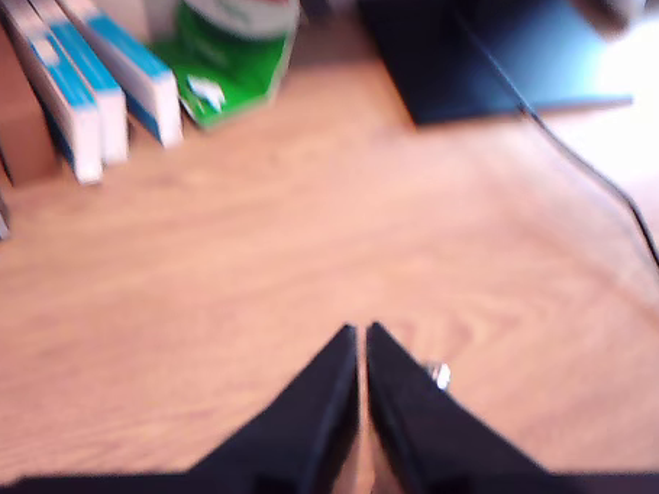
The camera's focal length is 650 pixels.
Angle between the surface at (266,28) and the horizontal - 75 degrees
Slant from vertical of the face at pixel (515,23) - 90 degrees
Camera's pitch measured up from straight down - 40 degrees
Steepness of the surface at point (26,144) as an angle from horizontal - 90 degrees
